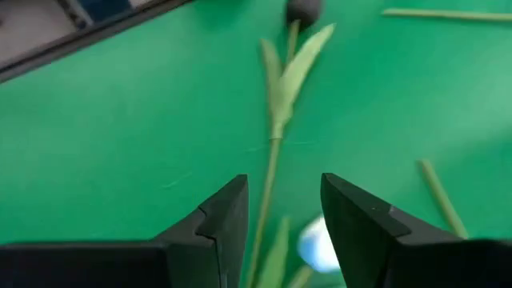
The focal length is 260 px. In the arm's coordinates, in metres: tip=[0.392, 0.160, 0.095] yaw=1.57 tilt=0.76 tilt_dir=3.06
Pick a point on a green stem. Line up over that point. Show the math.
Green stem: pixel (294, 26)
Going straight down, the gripper lands at: (260, 212)
Gap right in the image ~ 0.030 m
Gap up in the image ~ 0.164 m
Image right, in the arm's axes = (cos(yaw), sin(yaw)) = (cos(1.57), sin(1.57)) = (0.001, 1.000)
Image up, in the arm's axes = (-sin(yaw), cos(yaw)) = (-1.000, 0.001)
Move = gap right * image right + gap up * image up = 0.030 * (0.001, 1.000) + 0.164 * (-1.000, 0.001) = (-0.164, 0.030) m
New position = tip + move = (0.392, 0.160) + (-0.164, 0.030) = (0.228, 0.190) m
Length of the move = sqrt((-0.164)**2 + 0.030**2) = 0.167 m
Lined up before moving (within 0.02 m)? 0.167 >= 0.02, so no
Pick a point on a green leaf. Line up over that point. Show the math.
Green leaf: pixel (273, 271)
Going straight down, the gripper lands at: (260, 212)
Gap right in the image ~ 0.009 m
Gap up in the image ~ -0.038 m
Image right, in the arm's axes = (cos(yaw), sin(yaw)) = (cos(1.57), sin(1.57)) = (0.001, 1.000)
Image up, in the arm's axes = (-sin(yaw), cos(yaw)) = (-1.000, 0.001)
Move = gap right * image right + gap up * image up = 0.009 * (0.001, 1.000) + (-0.038) * (-1.000, 0.001) = (0.038, 0.009) m
New position = tip + move = (0.392, 0.160) + (0.038, 0.009) = (0.430, 0.169) m
Length of the move = sqrt(0.038**2 + 0.009**2) = 0.039 m
Lined up before moving (within 0.02 m)? 0.039 >= 0.02, so no
